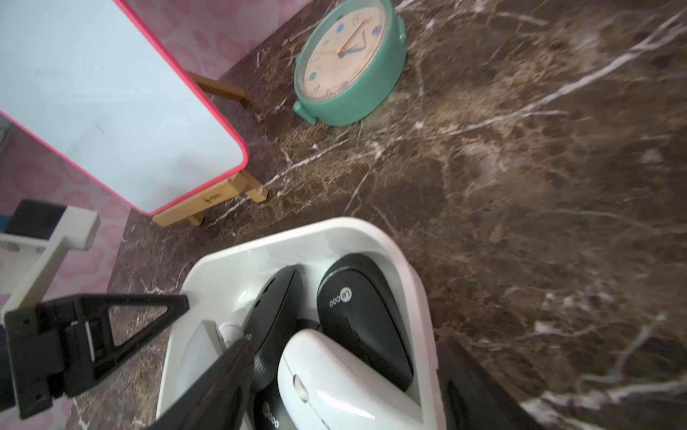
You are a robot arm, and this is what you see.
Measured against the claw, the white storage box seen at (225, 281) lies left.
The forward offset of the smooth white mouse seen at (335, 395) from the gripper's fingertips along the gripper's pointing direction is 1.2 cm.
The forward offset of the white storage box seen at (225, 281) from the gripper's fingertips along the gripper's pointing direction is 13.8 cm.
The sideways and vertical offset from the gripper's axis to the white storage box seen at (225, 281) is 12.5 cm to the left and 8.6 cm down.
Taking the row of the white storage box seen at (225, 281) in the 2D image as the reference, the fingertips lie below it.
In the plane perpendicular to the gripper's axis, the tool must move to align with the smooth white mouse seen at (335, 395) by 0.4 cm to the left and 4.8 cm down.
